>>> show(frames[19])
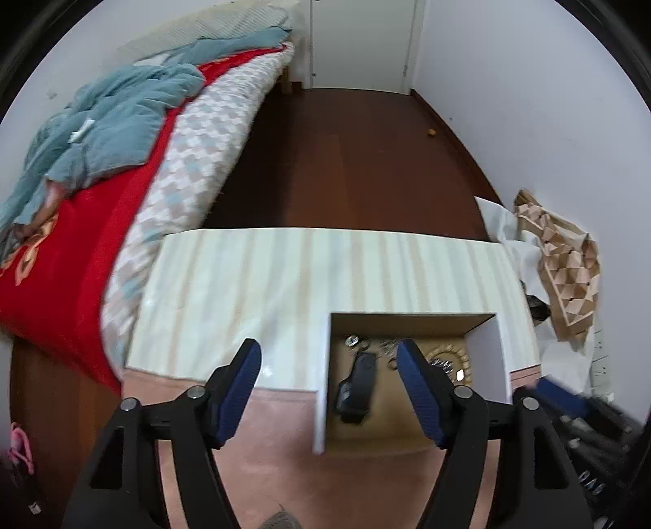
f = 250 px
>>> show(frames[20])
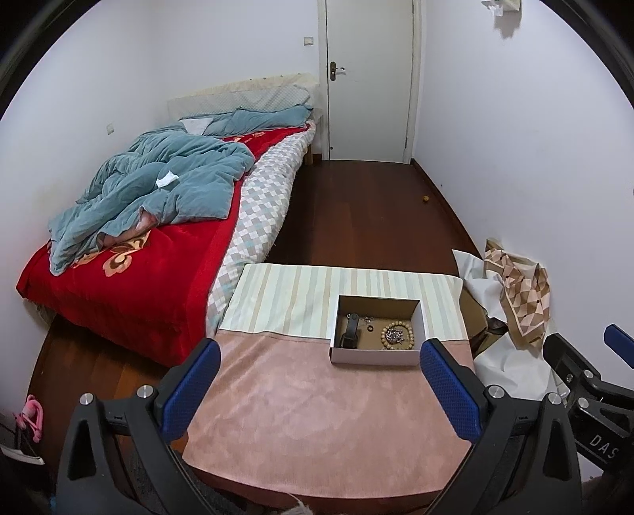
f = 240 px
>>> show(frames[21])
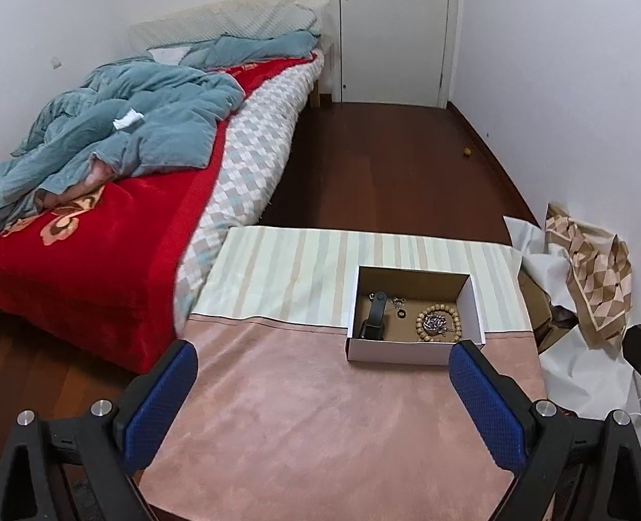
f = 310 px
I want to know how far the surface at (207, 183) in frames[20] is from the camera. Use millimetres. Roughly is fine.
756

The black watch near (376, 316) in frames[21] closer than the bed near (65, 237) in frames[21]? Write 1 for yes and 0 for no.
1

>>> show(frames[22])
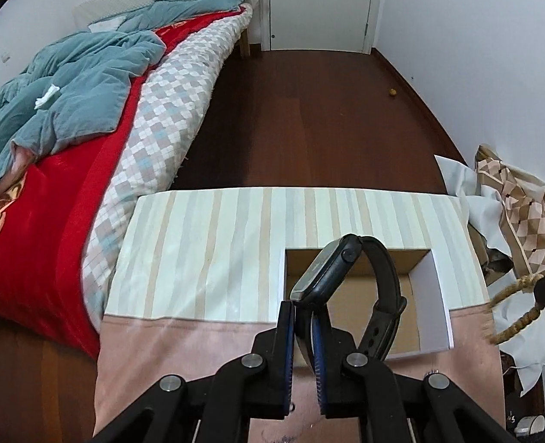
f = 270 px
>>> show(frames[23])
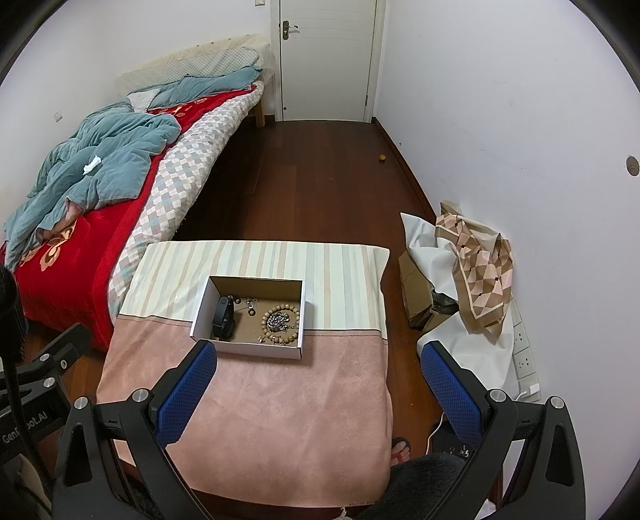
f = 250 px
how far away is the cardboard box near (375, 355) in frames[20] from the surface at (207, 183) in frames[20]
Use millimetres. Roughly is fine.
757

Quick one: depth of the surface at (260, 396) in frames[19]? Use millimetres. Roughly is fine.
233

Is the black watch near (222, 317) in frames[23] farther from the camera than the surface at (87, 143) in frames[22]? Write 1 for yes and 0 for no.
0

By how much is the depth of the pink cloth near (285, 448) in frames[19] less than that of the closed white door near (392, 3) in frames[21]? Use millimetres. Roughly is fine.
1372

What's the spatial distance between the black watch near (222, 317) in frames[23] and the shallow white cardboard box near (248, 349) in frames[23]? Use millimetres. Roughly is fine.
73

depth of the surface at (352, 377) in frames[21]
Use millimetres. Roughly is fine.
405

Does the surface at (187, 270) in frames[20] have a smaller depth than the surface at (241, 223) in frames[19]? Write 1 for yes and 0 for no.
1

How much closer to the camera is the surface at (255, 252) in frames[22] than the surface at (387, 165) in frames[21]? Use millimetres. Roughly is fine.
1219

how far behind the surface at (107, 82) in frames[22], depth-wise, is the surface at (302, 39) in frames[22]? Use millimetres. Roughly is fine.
1321

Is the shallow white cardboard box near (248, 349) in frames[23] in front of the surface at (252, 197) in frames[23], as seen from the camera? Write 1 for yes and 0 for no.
1

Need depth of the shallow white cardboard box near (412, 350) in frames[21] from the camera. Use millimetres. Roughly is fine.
374

